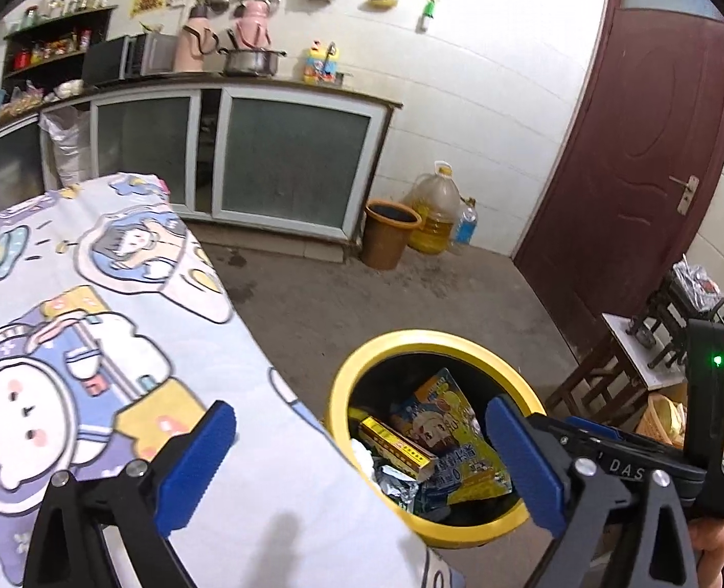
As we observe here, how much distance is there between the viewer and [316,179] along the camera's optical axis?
117.4cm

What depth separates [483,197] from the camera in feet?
5.92

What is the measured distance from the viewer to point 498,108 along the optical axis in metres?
1.46

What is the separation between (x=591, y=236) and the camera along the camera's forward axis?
1.32 metres

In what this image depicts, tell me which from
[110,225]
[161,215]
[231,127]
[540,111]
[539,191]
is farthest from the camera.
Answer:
[539,191]

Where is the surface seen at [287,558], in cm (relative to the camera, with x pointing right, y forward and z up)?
(-4.3, 12.9, -15.1)

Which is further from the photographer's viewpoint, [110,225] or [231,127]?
[231,127]

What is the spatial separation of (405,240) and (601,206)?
108.8 centimetres

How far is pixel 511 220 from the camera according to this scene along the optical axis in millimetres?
1903

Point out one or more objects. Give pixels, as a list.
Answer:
- tablecloth [80, 324]

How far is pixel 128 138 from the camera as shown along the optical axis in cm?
97.9

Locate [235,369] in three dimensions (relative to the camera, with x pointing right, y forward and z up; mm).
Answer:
(-105, 239, -61)

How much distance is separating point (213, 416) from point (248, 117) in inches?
47.45

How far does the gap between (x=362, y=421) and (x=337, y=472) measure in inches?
9.93

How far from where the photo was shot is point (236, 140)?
3.426 ft

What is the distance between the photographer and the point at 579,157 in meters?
1.41

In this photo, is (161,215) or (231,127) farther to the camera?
(231,127)

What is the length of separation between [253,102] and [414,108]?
91.2 cm
